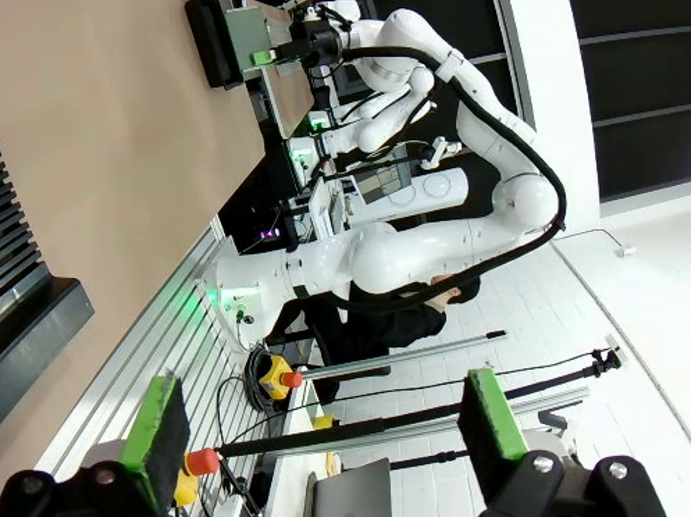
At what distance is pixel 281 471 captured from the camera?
102.3 centimetres

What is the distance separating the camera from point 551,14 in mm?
4183

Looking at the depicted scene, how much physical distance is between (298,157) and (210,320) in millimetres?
1240

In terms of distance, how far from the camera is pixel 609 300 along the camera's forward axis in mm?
3850

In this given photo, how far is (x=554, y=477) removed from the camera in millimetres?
93

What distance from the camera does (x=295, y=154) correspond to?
2045mm

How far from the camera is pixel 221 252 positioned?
1.031 m

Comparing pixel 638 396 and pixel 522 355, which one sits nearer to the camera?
pixel 638 396

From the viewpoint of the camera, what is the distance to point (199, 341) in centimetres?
89.6

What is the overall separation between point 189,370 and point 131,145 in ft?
1.480

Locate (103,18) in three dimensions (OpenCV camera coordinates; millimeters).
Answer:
(-281, -279, 493)

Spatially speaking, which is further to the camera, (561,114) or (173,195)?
(561,114)

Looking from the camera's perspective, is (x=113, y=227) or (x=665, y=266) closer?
(x=113, y=227)

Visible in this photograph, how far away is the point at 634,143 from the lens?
4893mm

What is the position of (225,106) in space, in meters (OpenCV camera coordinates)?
(-0.223, -0.285, 0.896)

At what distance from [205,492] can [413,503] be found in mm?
2292

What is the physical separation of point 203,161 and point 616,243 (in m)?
4.854
